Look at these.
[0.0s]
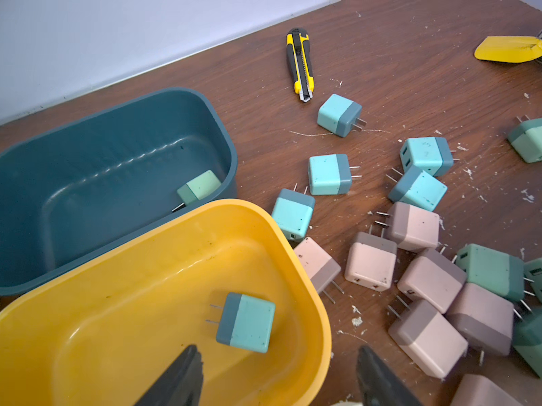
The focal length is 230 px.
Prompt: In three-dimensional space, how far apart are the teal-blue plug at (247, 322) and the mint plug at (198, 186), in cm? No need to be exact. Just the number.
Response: 15

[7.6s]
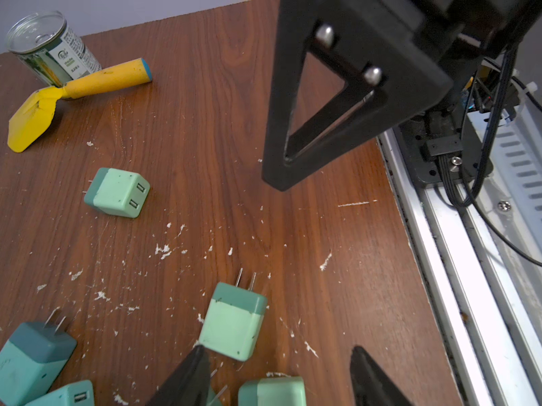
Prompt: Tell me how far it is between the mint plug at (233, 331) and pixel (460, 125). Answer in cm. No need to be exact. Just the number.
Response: 27

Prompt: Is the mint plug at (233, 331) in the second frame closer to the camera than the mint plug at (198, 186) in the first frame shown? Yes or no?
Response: Yes

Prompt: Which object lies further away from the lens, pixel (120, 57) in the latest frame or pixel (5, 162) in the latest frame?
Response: pixel (120, 57) in the latest frame

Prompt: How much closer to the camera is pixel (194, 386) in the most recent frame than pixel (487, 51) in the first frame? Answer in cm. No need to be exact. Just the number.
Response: 31

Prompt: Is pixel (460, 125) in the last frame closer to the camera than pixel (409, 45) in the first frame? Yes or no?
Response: Yes

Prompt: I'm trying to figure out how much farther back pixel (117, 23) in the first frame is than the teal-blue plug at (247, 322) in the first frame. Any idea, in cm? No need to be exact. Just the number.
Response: 19

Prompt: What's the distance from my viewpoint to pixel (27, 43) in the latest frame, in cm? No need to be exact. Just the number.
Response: 28

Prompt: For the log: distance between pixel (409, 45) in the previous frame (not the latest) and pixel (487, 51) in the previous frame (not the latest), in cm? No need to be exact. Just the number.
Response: 12

